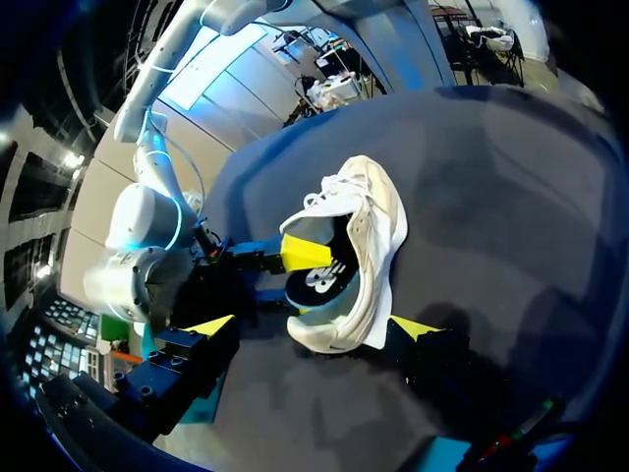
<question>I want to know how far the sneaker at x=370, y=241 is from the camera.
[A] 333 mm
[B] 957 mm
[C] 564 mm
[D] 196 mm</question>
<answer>D</answer>
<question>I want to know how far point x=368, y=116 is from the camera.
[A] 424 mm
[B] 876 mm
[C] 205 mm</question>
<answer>A</answer>
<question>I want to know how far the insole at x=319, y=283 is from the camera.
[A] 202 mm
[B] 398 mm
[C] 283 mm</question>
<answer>A</answer>
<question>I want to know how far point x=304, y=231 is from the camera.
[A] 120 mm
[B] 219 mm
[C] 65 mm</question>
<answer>B</answer>
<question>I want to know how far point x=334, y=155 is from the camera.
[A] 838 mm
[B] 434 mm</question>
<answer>B</answer>
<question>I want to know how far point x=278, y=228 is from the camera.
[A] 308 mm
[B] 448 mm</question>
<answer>B</answer>
